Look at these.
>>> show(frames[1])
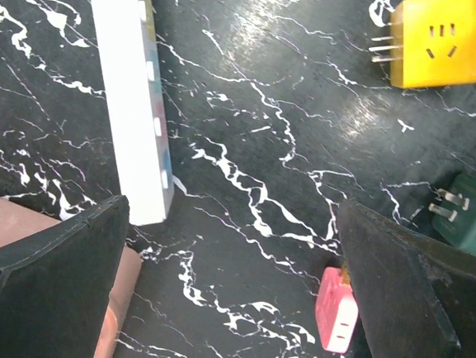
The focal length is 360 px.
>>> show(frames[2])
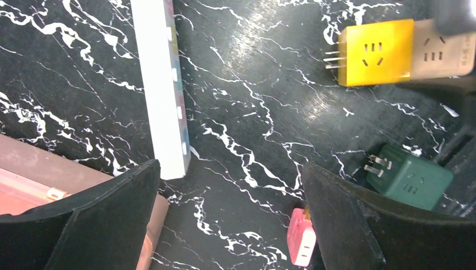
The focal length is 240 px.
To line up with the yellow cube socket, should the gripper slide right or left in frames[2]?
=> right
